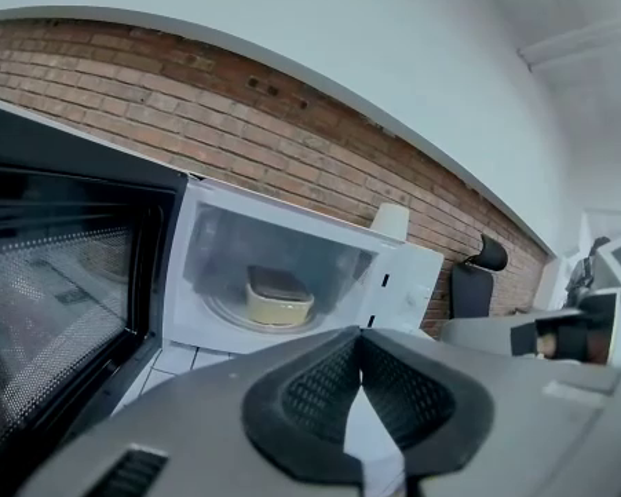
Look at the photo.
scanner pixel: Not in view.
